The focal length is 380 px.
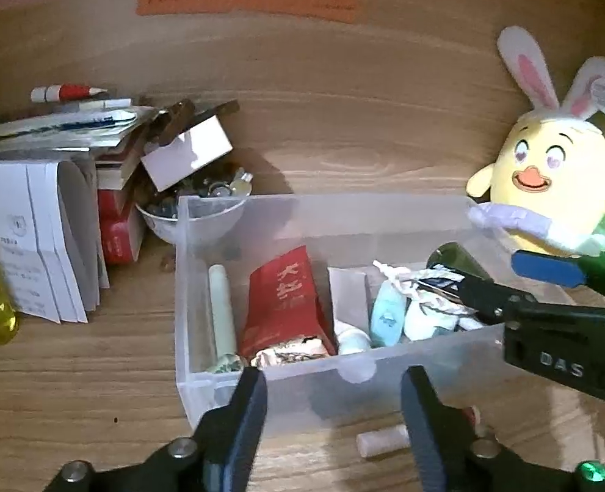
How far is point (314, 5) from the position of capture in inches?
12.17

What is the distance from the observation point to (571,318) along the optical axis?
0.431 feet

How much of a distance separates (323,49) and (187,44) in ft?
0.43

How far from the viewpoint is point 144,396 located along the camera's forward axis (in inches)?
8.52

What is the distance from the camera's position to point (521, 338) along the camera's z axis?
5.56 inches

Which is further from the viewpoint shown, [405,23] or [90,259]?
[405,23]

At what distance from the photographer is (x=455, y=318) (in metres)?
0.25

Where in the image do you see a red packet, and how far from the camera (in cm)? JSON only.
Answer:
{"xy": [284, 303], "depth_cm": 25.7}

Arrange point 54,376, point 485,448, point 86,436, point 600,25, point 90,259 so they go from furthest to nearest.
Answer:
point 600,25, point 90,259, point 54,376, point 86,436, point 485,448

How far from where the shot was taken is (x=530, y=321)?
147 millimetres

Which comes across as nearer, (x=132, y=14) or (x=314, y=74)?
(x=132, y=14)

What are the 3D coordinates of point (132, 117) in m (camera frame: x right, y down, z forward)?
(-0.124, -0.095, 0.241)

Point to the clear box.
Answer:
(336,395)

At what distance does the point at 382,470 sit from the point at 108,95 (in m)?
0.37

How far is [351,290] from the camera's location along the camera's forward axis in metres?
0.29

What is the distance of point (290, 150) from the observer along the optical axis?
1.291 feet

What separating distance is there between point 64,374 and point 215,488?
218 millimetres

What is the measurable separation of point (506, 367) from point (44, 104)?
0.47 metres

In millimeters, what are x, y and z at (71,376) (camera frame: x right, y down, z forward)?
(-166, 87, 218)
